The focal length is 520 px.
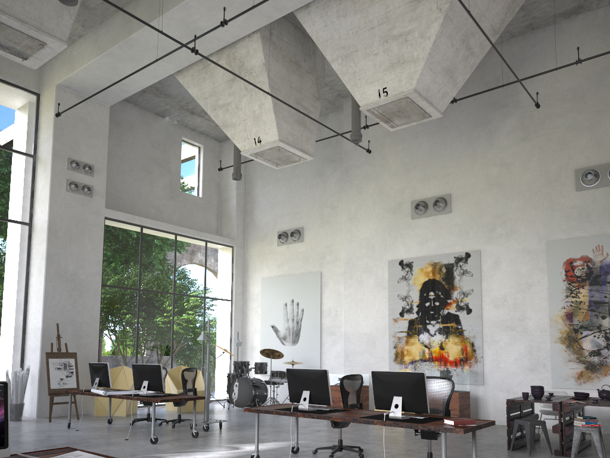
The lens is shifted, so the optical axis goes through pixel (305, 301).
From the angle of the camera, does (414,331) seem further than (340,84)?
No

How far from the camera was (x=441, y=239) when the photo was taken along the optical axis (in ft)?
40.8

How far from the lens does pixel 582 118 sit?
1072cm

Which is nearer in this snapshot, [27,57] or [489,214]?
[27,57]

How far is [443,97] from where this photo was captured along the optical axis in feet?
31.3

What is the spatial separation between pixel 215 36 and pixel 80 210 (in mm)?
5311

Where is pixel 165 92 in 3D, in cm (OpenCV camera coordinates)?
(-383, -572, 1433)

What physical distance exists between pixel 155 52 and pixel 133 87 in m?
1.76

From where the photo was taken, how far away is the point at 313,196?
15553 millimetres

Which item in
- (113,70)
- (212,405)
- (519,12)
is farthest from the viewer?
(212,405)

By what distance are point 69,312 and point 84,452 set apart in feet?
31.3

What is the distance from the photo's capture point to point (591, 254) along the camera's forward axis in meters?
10.4

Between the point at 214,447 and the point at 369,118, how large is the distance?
9746mm

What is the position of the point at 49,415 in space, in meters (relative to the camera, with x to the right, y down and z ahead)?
(-5.40, 2.40, 11.07)

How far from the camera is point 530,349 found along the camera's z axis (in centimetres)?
1097

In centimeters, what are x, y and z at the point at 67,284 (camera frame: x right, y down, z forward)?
(-563, -40, 1240)

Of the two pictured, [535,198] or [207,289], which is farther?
[207,289]

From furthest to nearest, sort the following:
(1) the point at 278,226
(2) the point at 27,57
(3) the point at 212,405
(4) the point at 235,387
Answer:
(1) the point at 278,226, (3) the point at 212,405, (4) the point at 235,387, (2) the point at 27,57

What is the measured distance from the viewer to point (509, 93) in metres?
11.7

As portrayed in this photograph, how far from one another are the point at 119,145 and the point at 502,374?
458 inches

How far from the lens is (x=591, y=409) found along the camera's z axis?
10174 millimetres

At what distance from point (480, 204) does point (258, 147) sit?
5.15 meters

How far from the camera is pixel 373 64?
9239 mm
